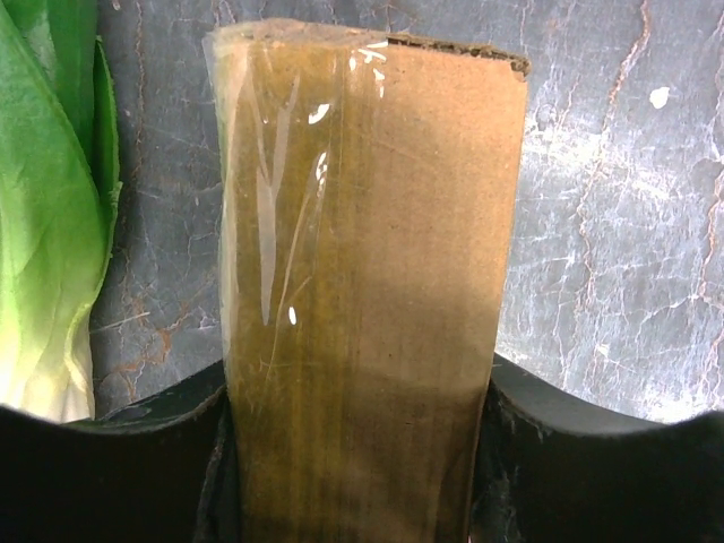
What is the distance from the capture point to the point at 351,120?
0.072 m

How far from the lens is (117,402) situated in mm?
193

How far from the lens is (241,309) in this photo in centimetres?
8.0

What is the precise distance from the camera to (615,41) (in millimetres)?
156

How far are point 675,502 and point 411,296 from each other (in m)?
0.048

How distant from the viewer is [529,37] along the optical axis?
15.7 cm

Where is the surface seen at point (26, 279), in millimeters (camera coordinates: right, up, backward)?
(-101, -2, -129)

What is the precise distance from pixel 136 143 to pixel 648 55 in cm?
19.2

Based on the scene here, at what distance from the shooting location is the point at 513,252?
0.569ft

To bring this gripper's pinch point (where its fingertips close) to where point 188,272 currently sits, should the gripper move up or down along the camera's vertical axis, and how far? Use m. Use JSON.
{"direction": "up", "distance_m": 0.020}

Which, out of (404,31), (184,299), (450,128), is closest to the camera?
(450,128)

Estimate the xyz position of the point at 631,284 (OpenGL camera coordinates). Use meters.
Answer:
(0.104, -0.005, -0.174)

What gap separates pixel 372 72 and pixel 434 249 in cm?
3.1

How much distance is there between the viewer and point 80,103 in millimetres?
131

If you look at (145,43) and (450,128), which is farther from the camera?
(145,43)

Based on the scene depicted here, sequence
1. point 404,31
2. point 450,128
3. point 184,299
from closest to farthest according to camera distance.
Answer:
point 450,128 → point 404,31 → point 184,299

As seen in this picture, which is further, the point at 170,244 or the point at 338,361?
the point at 170,244

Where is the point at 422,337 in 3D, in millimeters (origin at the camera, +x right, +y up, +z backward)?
(10, -12, -81)

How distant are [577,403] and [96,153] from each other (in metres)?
0.158

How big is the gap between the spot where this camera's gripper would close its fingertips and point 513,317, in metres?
0.067

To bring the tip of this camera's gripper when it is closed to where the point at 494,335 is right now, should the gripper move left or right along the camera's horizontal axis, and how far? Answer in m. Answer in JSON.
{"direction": "right", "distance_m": 0.026}

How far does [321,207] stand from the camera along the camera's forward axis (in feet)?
0.245

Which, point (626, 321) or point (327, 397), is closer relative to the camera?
point (327, 397)

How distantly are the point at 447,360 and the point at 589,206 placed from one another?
0.118m

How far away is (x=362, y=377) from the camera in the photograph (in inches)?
3.24

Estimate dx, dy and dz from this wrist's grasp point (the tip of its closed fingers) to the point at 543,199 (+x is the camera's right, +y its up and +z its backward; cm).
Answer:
(6.9, 4.7, -2.0)

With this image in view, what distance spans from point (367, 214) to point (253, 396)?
41mm
